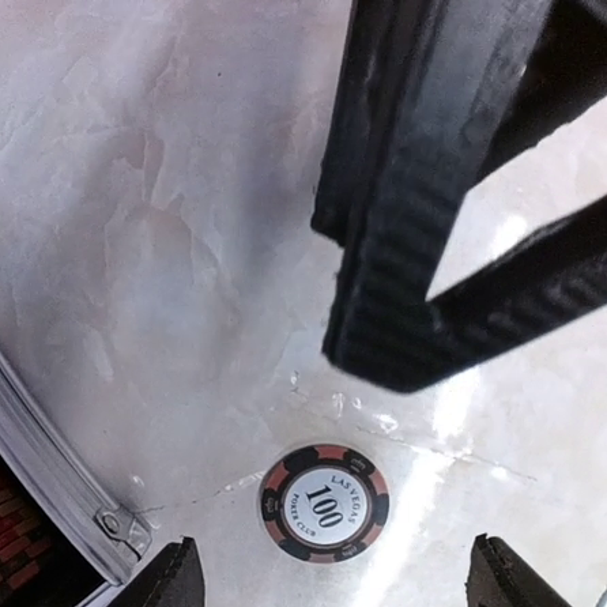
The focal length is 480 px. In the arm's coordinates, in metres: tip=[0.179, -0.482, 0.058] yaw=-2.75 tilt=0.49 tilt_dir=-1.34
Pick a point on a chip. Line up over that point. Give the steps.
Chip: pixel (324, 497)
Going straight down, the gripper lands at: (319, 494)
Offset right in the image ≈ 0.002 m
Offset up in the image ≈ -0.001 m
Image right, in the arm's axes = (cos(yaw), sin(yaw)) = (cos(-2.75), sin(-2.75)) = (-0.924, -0.382)
Image up, in the arm's axes = (-sin(yaw), cos(yaw)) = (0.382, -0.924)
Move = offset right × image right + offset up × image up = 0.002 × (-0.924, -0.382) + (-0.001) × (0.382, -0.924) = (-0.002, 0.000) m
Goal = tip + move = (0.179, -0.482) + (-0.002, 0.000) = (0.177, -0.482) m
Length of the move = √((-0.002)² + 0.000²) = 0.002 m
Lined up before moving (within 0.02 m)? 0.002 < 0.02, so yes
